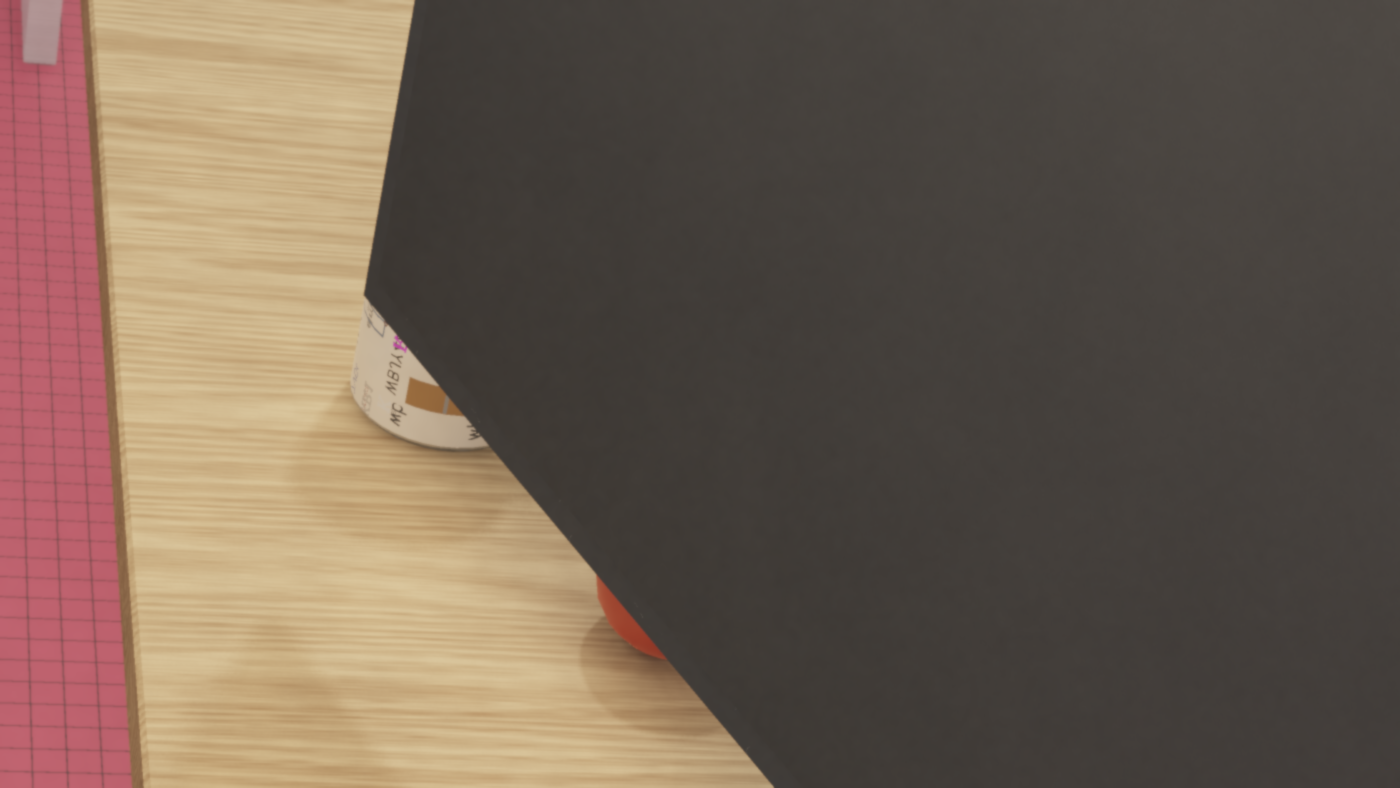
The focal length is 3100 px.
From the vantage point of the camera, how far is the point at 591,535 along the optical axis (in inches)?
39.53

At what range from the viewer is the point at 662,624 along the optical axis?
97.7 centimetres

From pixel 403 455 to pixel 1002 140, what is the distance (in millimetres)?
467

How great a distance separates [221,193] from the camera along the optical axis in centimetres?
134.6

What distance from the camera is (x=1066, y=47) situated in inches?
30.39

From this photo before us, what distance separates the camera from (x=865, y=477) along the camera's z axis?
87.2 centimetres

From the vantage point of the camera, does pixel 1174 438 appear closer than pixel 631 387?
Yes

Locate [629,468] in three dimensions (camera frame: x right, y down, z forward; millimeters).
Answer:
(-22, 23, 978)

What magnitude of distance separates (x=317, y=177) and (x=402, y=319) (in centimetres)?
29.7

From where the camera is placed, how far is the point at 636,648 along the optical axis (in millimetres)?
1134

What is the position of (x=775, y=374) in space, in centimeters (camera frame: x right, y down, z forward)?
(2.2, -0.6, 90.2)

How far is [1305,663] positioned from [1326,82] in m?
0.14

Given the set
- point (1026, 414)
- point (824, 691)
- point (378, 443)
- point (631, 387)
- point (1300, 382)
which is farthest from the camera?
point (378, 443)

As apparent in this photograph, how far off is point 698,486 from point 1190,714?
21.9cm

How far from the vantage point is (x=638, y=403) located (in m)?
0.97

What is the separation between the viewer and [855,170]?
854 mm

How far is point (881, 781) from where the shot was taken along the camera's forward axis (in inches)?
34.97

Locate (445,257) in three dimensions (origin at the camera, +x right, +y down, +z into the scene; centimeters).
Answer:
(-8.7, -4.7, 105.8)

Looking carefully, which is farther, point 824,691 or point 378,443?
point 378,443

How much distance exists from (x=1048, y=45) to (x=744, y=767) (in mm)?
398

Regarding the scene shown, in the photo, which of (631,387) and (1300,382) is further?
(631,387)

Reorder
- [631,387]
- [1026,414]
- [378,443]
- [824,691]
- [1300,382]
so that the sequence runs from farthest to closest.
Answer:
[378,443], [631,387], [824,691], [1026,414], [1300,382]
